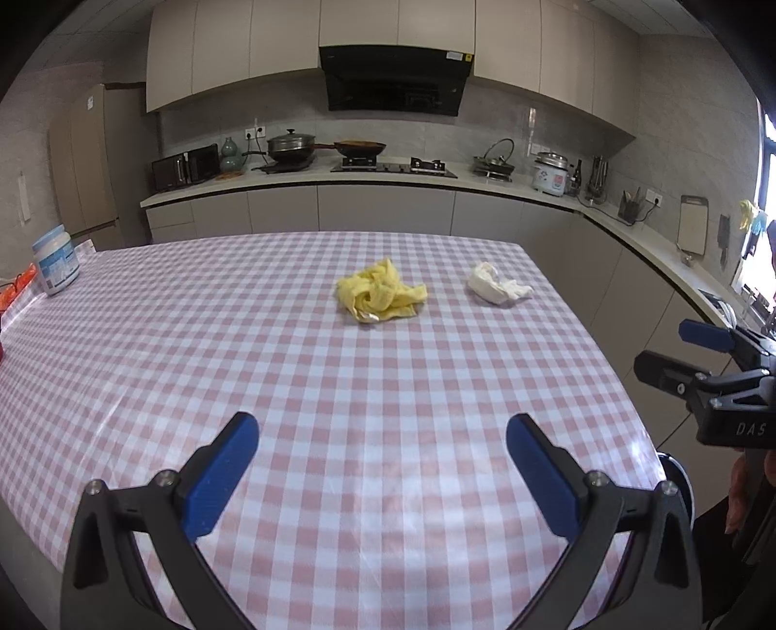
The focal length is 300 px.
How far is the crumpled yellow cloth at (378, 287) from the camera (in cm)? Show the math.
Real span ≈ 7.0 cm
Edge pixels: (369, 266), (392, 319)
Span in the image = √((392 − 369)² + (319 − 266)²) = 58 px
Depth = focal length × real span ÷ span in the image = 300 × 7.0 ÷ 58 = 36.2 cm
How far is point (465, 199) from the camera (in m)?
1.492
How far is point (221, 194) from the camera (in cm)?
146.6
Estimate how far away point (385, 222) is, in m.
1.605
